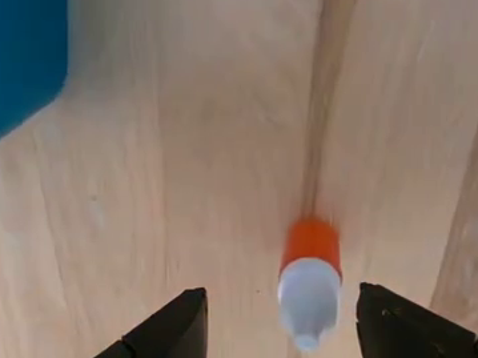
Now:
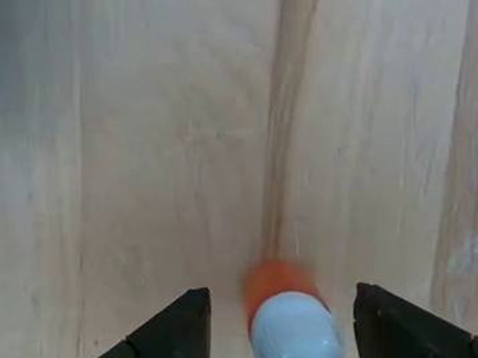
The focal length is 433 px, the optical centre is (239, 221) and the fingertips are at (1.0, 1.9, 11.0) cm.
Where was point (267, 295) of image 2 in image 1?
[293, 257]
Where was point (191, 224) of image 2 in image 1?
[245, 186]
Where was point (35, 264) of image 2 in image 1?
[132, 211]
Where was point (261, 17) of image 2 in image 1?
[304, 17]
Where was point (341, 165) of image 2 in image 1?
[373, 144]
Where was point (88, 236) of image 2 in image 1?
[168, 193]
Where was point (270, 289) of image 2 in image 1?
[298, 250]
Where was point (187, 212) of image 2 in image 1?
[242, 177]
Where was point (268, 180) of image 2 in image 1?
[307, 155]
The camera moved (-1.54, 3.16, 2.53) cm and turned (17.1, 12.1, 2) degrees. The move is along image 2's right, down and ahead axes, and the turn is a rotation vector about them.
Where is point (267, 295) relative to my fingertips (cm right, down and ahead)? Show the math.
In image 1: (293, 257)
Lens distortion: small
Without the rotation = (293, 257) rotated by (-17.1, -12.1, -2) degrees = (205, 394)
Disparity in y = 394 - 295 = 99 px
Pixels from centre = 394 - 221 = 173 px
Depth = (focal length * move down - pixels from centre * move ahead) / disparity = (433 * 3.16 - 173 * 2.53) / 99 = (1368.28 - 437.69) / 99 = 930.59 / 99 = 9.4 cm
Right of the camera = (x - centre x) * depth / focal length = (267 - 239) * 9.4 / 433 = 0.6 cm
Down from the camera = (y - centre y) * depth / focal length = (295 - 221) * 9.4 / 433 = 1.6 cm
Offset = (right, down, depth) - fingertips = (0.6, 1.6, 9.4) - (1.0, 1.9, 11.0) = (-0.4, -0.3, -1.6) cm
Between the fingers? yes
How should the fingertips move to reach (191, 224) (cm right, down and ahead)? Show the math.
In image 1: (245, 186)
Lens distortion: small
Without the rotation = (245, 186) rotated by (-17.1, -12.1, -2) degrees = (152, 319)
Disparity in y = 319 - 224 = 95 px
Pixels from centre = 319 - 221 = 98 px
Depth = (focal length * move down - pixels from centre * move ahead) / disparity = (433 * 3.16 - 98 * 2.53) / 95 = (1368.28 - 247.94) / 95 = 1120.34 / 95 = 11.8 cm
Right of the camera = (x - centre x) * depth / focal length = (191 - 239) * 11.8 / 433 = -1.3 cm
Down from the camera = (y - centre y) * depth / focal length = (224 - 221) * 11.8 / 433 = 0.1 cm
Offset = (right, down, depth) - fingertips = (-1.3, 0.1, 11.8) - (1.0, 1.9, 11.0) = (-2.3, -1.8, 0.8) cm
Between the fingers? maybe
